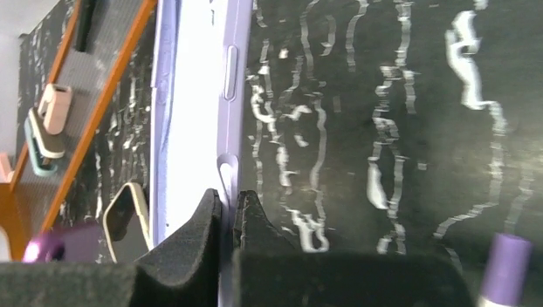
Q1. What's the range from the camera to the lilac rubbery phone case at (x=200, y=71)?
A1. About 6.6 in.

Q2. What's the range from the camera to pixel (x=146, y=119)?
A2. About 15.9 in.

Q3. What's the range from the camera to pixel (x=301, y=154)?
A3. About 10.4 in.

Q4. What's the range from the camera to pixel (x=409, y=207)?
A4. About 8.4 in.

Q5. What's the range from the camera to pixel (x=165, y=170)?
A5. About 7.6 in.

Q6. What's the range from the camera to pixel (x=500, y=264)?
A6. About 6.9 in.

